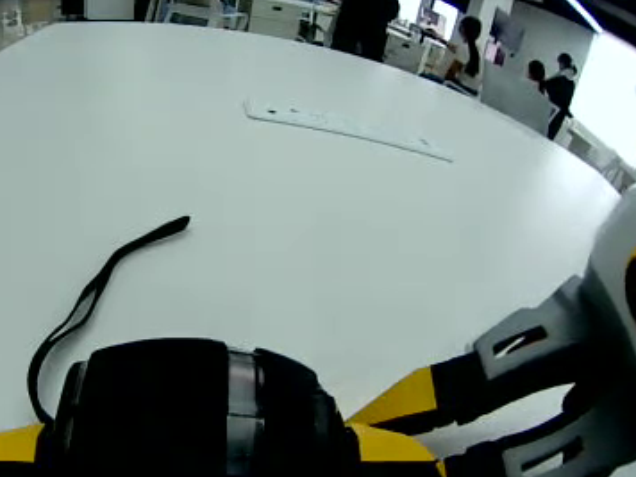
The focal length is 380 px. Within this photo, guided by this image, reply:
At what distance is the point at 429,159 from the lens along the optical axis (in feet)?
1.596

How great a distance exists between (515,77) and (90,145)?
5.157 feet

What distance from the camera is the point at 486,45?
3773mm

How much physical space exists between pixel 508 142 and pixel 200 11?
7.864ft

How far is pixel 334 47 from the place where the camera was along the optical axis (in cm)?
282.8

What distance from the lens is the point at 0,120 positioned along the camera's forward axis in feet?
0.894

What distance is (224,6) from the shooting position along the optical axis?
2.659 m

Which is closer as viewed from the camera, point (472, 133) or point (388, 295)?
point (388, 295)

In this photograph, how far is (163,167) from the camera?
0.283 metres

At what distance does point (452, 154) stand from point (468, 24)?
3180 millimetres

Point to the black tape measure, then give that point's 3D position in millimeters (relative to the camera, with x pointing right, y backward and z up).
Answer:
(192, 404), at (-30, -83, -41)

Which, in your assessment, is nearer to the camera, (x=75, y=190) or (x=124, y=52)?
(x=75, y=190)

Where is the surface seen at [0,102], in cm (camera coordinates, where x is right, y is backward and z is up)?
(-35.2, -30.3, 17.1)

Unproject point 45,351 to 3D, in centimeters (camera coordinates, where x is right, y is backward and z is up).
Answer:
(-12.4, -13.6, -5.3)

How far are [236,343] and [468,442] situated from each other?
0.147m

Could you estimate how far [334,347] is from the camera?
20.4 cm

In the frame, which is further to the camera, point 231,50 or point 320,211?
point 231,50

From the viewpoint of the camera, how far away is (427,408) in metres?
0.141
